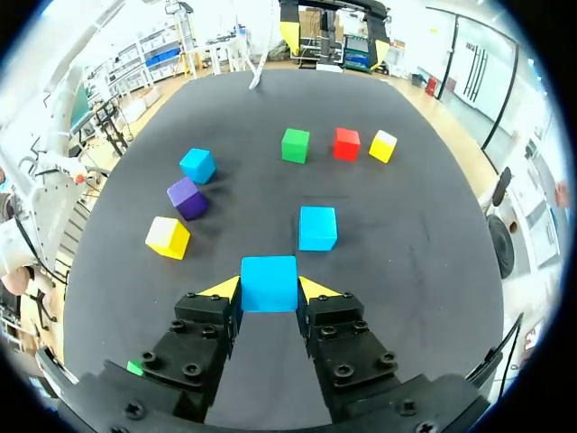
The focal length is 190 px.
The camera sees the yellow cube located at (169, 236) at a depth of 15.1 centimetres.
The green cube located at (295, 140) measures 3.2 centimetres across.
